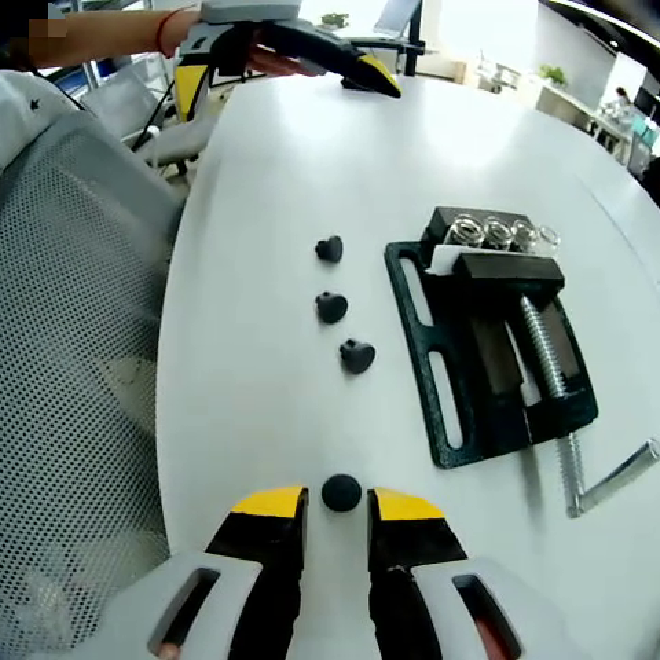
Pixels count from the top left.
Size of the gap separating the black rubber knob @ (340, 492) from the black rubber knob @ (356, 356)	5 centimeters
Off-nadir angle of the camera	28°
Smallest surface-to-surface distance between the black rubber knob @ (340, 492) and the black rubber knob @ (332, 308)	8 centimeters
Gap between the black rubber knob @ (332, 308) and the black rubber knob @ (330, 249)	3 centimeters
